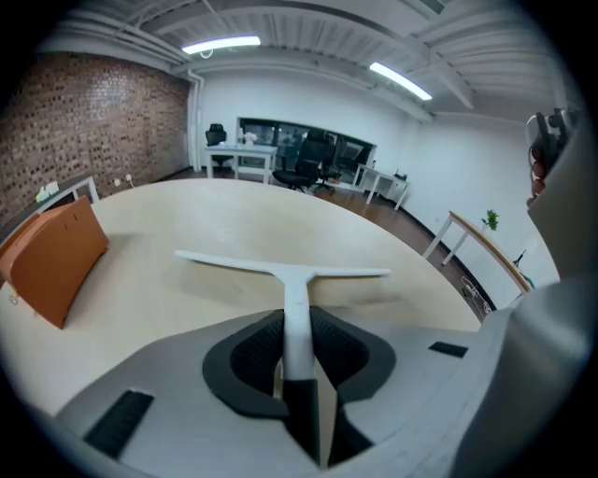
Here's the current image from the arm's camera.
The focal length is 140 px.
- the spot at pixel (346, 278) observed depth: 16 centimeters
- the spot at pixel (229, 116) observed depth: 251 centimeters
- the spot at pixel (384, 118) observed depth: 262 centimeters
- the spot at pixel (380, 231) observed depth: 26 centimeters
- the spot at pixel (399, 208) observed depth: 337 centimeters
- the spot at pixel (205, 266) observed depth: 15 centimeters
